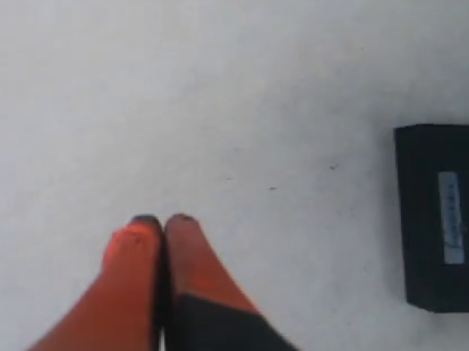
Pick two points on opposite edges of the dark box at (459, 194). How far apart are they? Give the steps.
True size ≈ 8.4 cm
Opposite edges: (459, 126), (459, 311)
Size in the image = 311 - 126 = 185 px
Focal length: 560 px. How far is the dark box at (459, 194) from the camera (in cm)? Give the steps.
Depth = focal length × true size / size in the image = 560 × 8.4 / 185 = 25.4 cm
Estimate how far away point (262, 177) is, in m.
0.273
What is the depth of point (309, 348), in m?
0.266
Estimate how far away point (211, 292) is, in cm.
8.6
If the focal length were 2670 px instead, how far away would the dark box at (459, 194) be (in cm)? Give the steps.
Depth = focal length × true size / size in the image = 2670 × 8.4 / 185 = 121.2 cm
